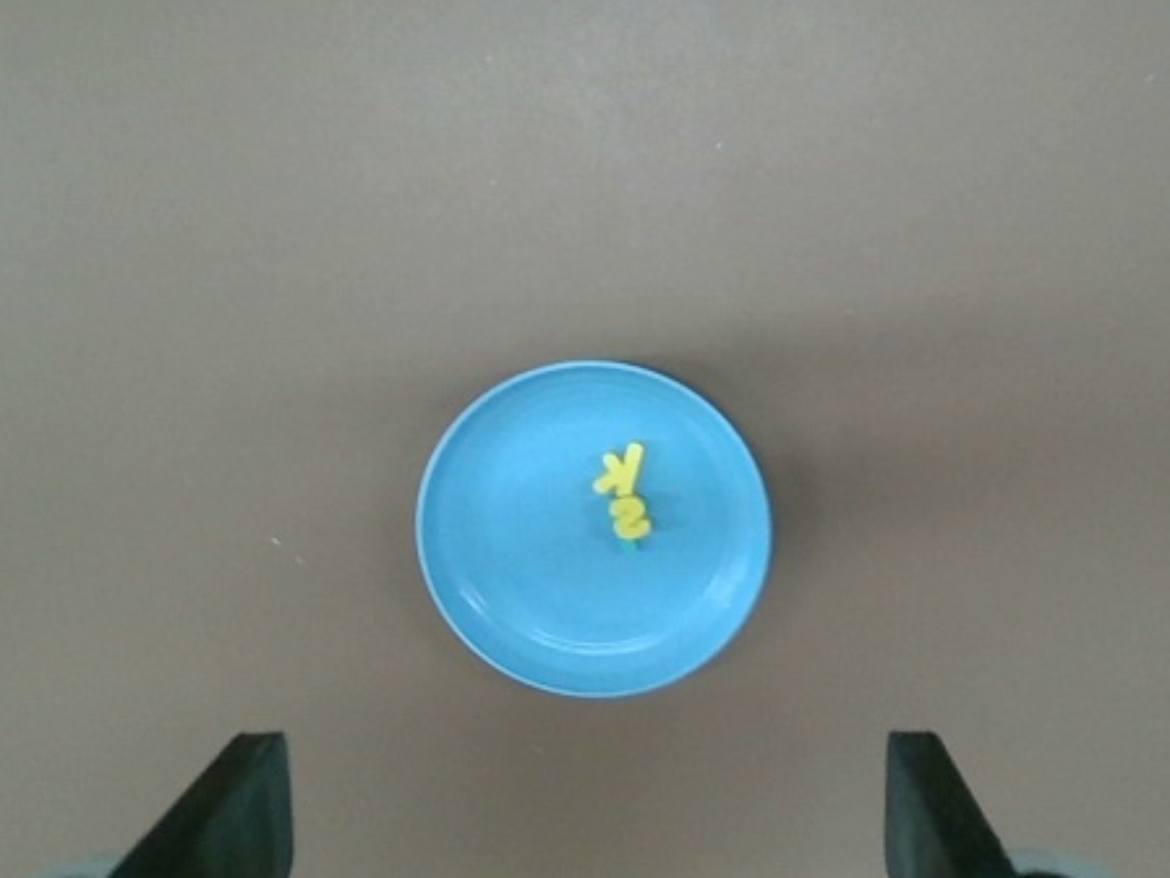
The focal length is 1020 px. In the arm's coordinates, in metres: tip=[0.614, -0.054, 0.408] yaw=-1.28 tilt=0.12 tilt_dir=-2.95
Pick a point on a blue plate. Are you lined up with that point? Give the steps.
Blue plate: pixel (575, 610)
Going straight down, the gripper lands at: (646, 327)
Offset right in the image ≈ -0.044 m
Offset up in the image ≈ -0.164 m
Image right, in the arm's axes = (cos(yaw), sin(yaw)) = (cos(-1.28), sin(-1.28)) = (0.287, -0.958)
Image up, in the arm's axes = (-sin(yaw), cos(yaw)) = (0.958, 0.287)
Move = offset right × image right + offset up × image up = -0.044 × (0.287, -0.958) + (-0.164) × (0.958, 0.287) = (-0.170, -0.005) m
Target = tip + move = (0.614, -0.054) + (-0.170, -0.005) = (0.444, -0.059) m
Length of the move = √((-0.170)² + (-0.005)²) = 0.170 m
Lined up (within 0.02 m)? 0.170 ≥ 0.02, so no
